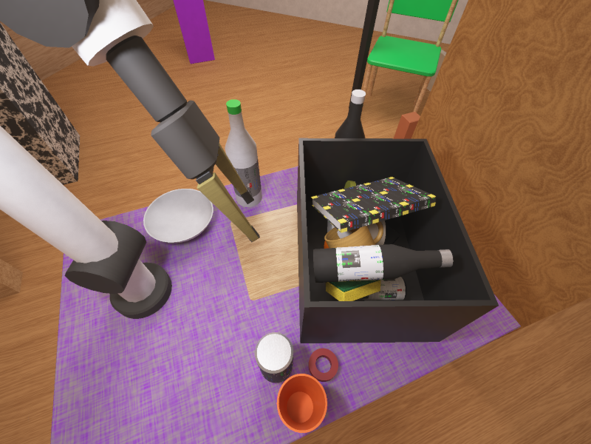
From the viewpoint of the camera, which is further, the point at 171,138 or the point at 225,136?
the point at 225,136

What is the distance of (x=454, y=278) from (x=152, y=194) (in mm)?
1738

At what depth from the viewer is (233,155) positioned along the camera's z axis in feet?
2.241

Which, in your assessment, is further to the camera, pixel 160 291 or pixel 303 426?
pixel 160 291

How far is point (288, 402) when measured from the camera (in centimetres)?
55.2

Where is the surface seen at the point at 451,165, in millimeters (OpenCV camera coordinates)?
(501, -181, 933)

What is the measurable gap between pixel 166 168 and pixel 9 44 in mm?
967

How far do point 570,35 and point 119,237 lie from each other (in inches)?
37.02

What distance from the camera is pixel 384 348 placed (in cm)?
61.6

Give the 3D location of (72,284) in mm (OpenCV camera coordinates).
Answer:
(-527, 148, 688)

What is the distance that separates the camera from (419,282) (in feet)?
2.290

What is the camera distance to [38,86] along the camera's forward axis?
67.28 inches

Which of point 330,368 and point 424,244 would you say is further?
point 424,244

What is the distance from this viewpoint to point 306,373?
586 millimetres

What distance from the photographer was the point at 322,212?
59.4 cm

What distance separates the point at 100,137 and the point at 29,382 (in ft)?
5.224

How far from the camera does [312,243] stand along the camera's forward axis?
76.2 centimetres
